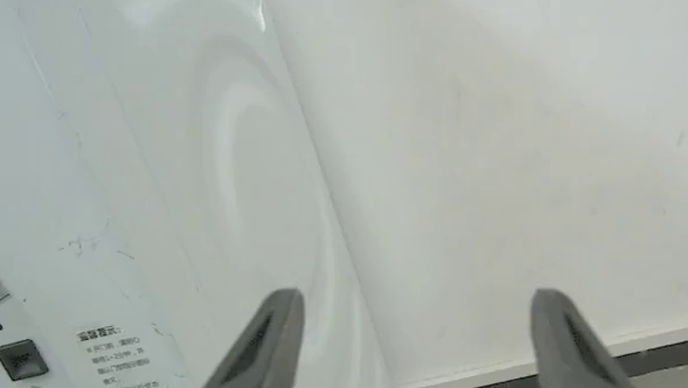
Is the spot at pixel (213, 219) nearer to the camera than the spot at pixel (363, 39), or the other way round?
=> The spot at pixel (213, 219)
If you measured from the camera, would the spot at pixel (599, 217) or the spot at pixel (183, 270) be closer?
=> The spot at pixel (183, 270)
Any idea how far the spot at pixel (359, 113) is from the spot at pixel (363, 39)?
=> 9.2 cm
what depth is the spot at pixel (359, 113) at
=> 77.6 cm
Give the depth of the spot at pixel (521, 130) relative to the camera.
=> 75.8 cm
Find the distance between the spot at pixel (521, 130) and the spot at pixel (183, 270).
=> 55.3 cm
